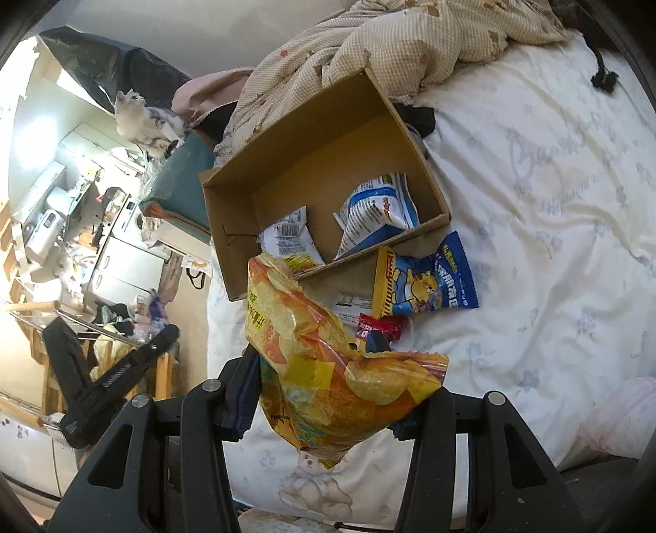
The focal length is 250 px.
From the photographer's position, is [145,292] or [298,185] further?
[145,292]

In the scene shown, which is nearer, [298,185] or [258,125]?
[298,185]

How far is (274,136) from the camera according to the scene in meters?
0.284

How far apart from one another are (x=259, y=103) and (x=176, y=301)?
190.0 cm

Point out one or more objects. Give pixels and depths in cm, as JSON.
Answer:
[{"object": "blue bear-print packet", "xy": [427, 279], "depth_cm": 23.3}, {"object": "yellow chip bag", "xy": [320, 369], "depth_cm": 7.7}]

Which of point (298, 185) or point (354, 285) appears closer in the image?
point (354, 285)

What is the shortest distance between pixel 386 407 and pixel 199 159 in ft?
3.030

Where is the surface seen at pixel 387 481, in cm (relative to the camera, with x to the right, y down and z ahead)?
(6.9, 20.6, 17.9)

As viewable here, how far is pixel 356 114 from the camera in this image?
0.921 ft

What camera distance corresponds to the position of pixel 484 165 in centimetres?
23.6

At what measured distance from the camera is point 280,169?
1.212 feet

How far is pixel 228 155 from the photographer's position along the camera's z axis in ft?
2.464

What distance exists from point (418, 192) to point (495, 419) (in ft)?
0.895

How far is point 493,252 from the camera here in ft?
0.680

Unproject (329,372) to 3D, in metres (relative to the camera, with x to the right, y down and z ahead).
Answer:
(0.003, 0.031, 0.075)

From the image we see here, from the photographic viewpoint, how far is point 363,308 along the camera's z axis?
0.276 m

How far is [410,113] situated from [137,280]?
9.141 ft

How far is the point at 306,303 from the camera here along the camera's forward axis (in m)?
0.097
